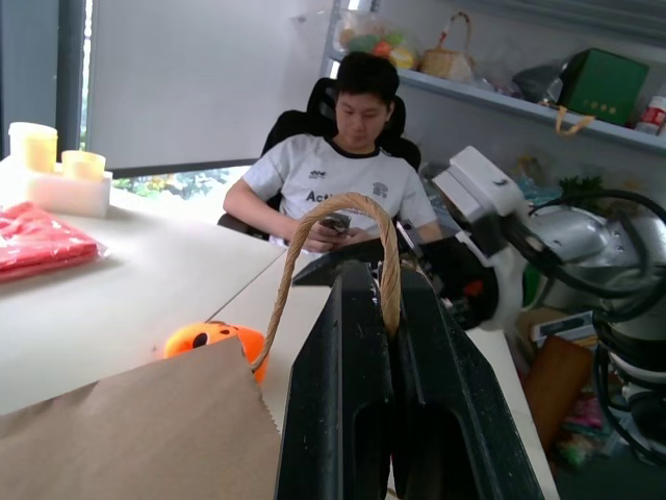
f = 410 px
the seated person at (339, 166) distance from viewpoint:
1123 millimetres
the seated person at (339, 166) ↔ the surface at (233, 327) distance:
801 millimetres
distance from the surface at (228, 311) to the surface at (323, 101):
903 millimetres
the surface at (323, 101) distance from viewpoint:
1229 millimetres
estimated depth of the surface at (396, 155):
1239 millimetres
the surface at (478, 356)/the surface at (209, 306) farther from lens:
The surface at (209, 306)
